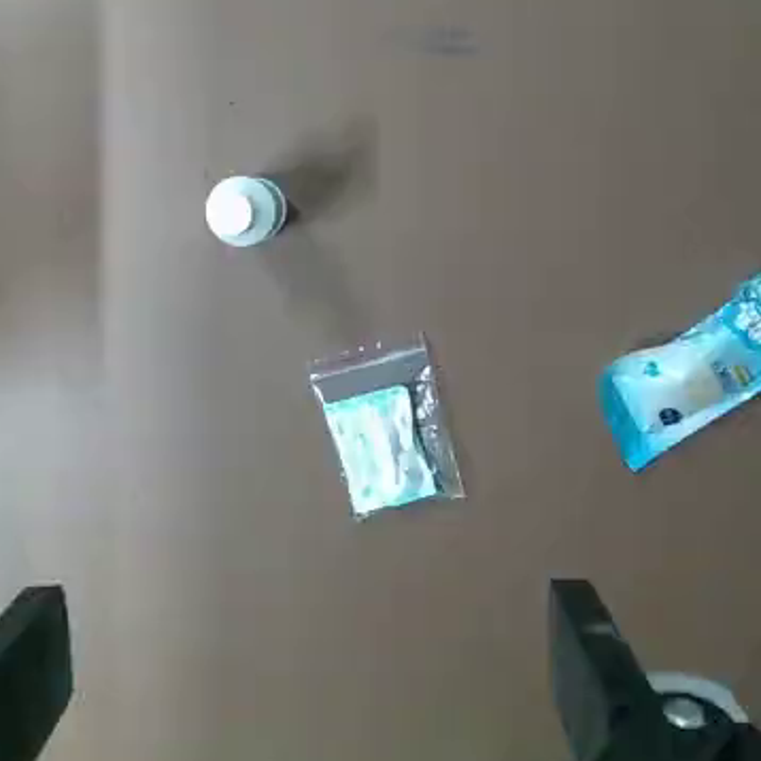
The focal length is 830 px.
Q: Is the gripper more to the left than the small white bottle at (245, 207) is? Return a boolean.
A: false
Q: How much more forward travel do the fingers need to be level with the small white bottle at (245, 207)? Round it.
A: 0.36 m
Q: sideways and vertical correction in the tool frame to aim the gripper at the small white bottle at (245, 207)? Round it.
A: left by 0.06 m, up by 0.07 m
